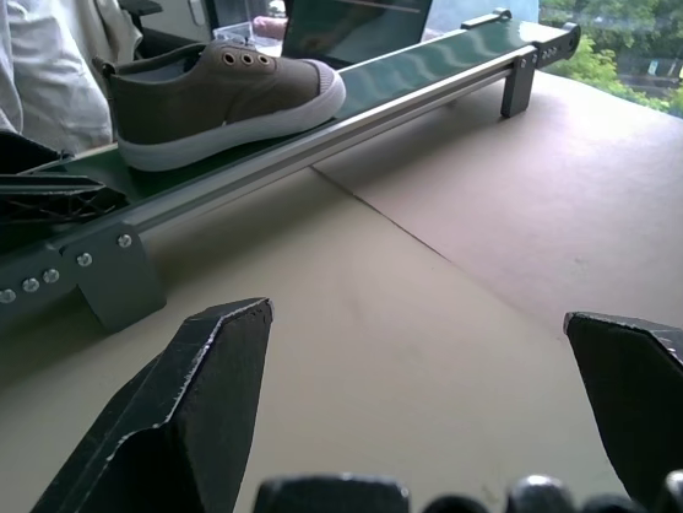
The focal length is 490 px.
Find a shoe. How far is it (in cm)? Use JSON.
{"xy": [215, 100], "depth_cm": 27.9}
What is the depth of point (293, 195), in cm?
38.4
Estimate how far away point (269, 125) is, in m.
0.31
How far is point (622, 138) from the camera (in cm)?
44.0
